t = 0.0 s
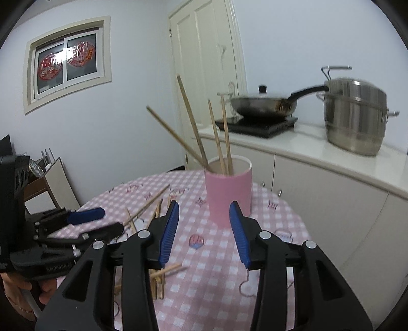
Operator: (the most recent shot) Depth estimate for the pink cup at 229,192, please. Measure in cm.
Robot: About 23.6 cm.
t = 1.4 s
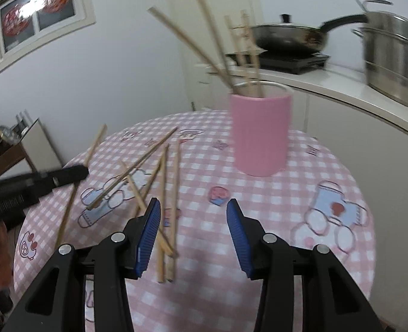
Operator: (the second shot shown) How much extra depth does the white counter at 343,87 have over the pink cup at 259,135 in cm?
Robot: About 11.8 cm further away.
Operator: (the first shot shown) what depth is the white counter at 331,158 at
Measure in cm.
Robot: 32.4 cm, roughly.
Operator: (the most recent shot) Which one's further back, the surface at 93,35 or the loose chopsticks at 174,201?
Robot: The surface at 93,35 lies farther out.
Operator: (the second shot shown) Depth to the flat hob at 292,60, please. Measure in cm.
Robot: About 40.5 cm from the camera.
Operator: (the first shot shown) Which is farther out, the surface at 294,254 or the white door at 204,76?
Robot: It's the white door at 204,76.
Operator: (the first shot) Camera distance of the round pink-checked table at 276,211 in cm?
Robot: I'd estimate 28.4 cm.
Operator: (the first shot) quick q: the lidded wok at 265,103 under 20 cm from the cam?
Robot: no
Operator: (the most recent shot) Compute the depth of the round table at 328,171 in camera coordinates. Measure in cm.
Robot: 22.3 cm from the camera.
